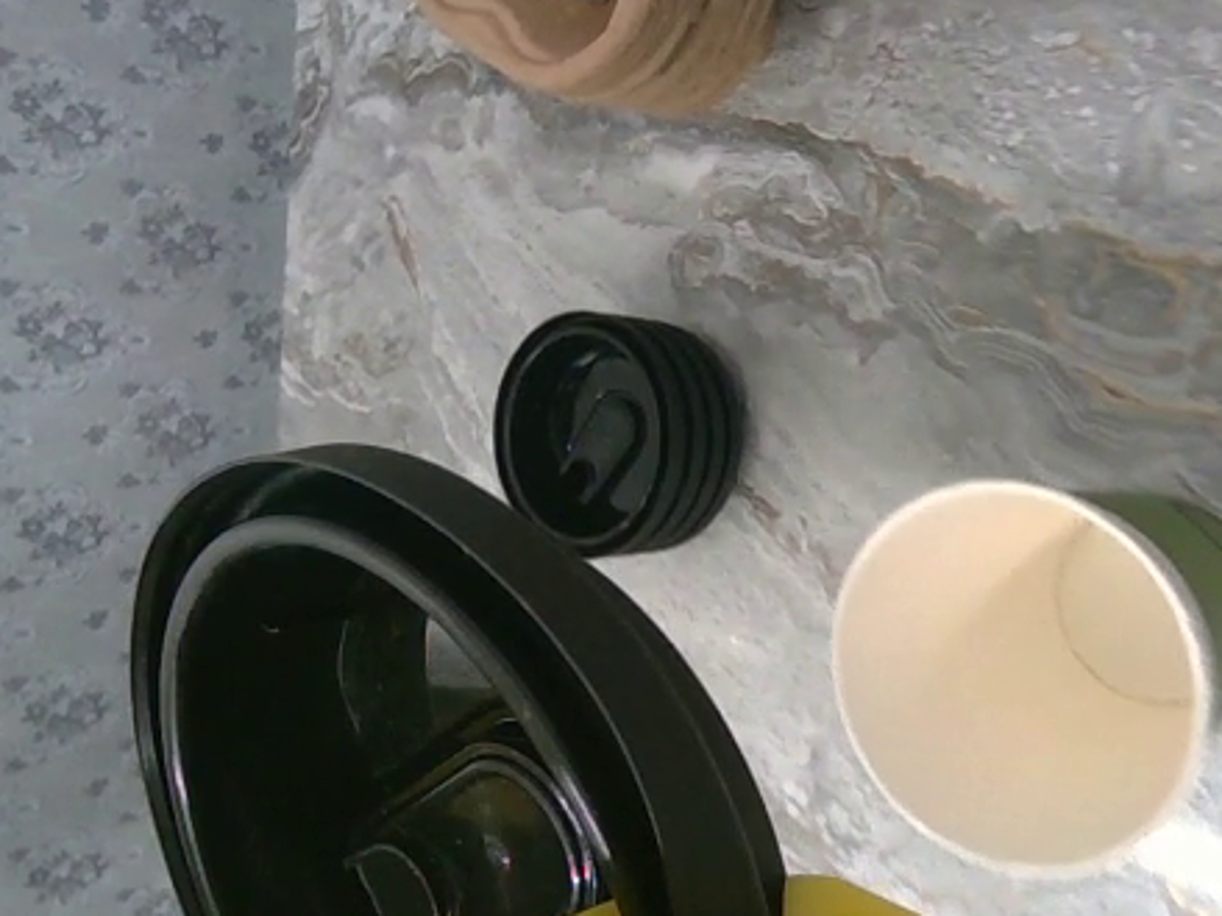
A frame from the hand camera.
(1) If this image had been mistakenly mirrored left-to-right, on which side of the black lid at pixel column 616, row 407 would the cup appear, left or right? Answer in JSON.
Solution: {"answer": "left"}
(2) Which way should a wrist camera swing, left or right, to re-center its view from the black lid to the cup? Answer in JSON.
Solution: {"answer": "right"}
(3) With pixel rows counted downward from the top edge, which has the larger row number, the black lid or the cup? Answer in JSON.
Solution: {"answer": "the cup"}
